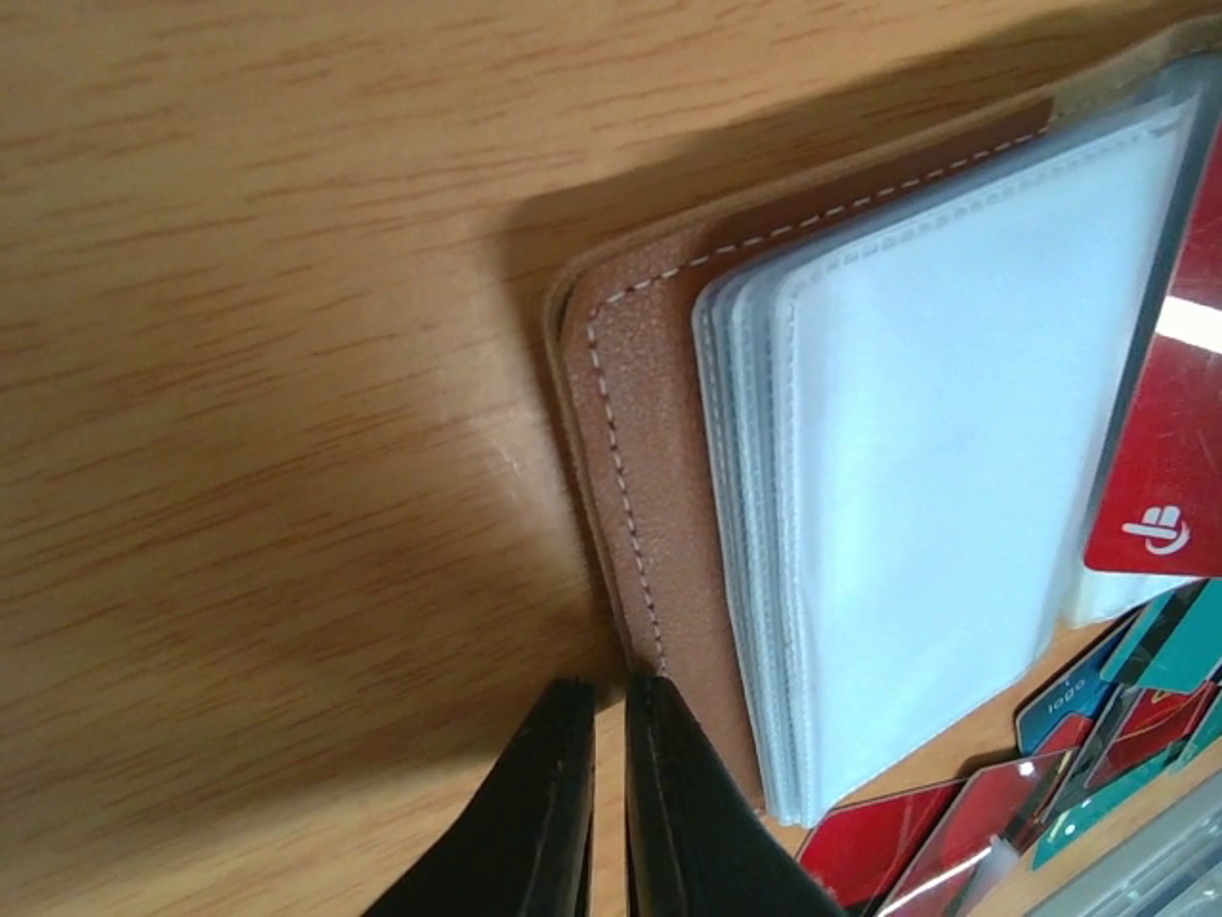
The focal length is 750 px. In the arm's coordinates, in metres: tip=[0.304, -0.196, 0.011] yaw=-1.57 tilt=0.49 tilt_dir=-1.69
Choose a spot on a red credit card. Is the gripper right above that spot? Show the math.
Red credit card: at (1165, 478)
Spot straight below the gripper: (599, 702)
Offset right in the image ≈ 0.088 m
Offset up in the image ≈ 0.018 m
Image right, in the arm's axes = (cos(yaw), sin(yaw)) = (cos(-1.57), sin(-1.57)) = (0.001, -1.000)
Image up, in the arm's axes = (-sin(yaw), cos(yaw)) = (1.000, 0.001)
Move = offset right · image right + offset up · image up = 0.088 · (0.001, -1.000) + 0.018 · (1.000, 0.001) = (0.018, -0.088) m
New position = tip + move = (0.304, -0.196) + (0.018, -0.088) = (0.322, -0.284) m
Length of the move = √(0.018² + (-0.088)²) = 0.090 m
Lined up (within 0.02 m)? 0.090 ≥ 0.02, so no
